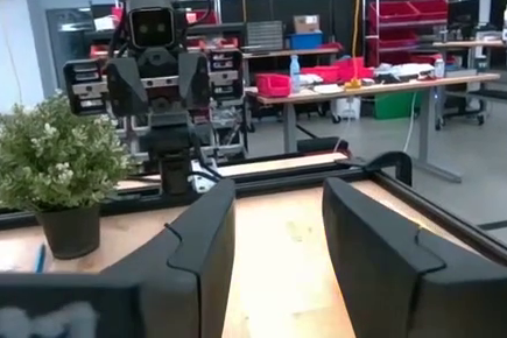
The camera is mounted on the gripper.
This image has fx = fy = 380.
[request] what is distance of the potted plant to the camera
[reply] 17.9 in.
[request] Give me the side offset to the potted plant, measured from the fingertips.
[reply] Left by 9.3 in.
